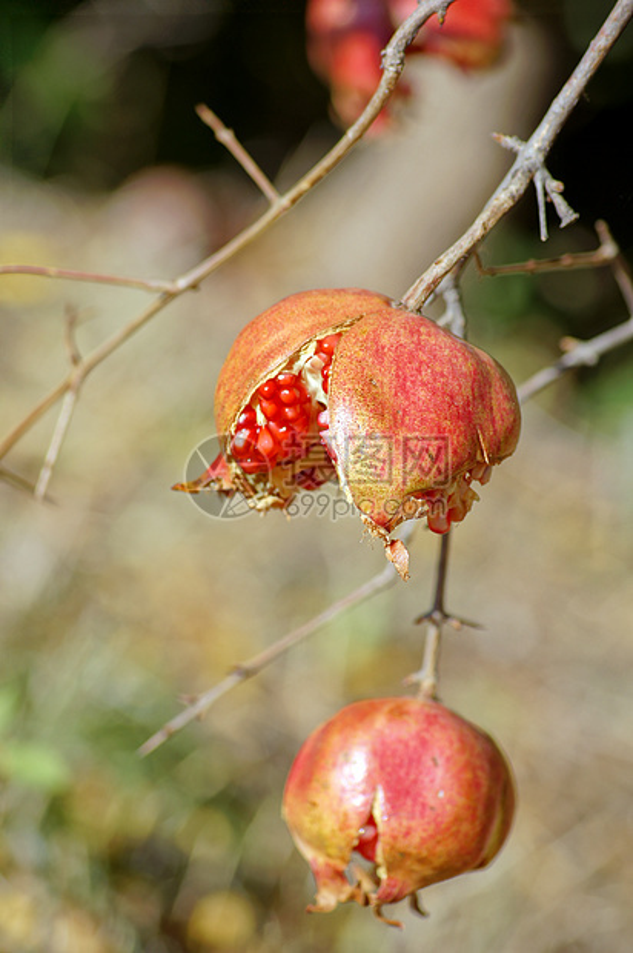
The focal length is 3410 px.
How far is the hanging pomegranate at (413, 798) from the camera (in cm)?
99.3
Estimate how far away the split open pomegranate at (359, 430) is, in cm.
92.9
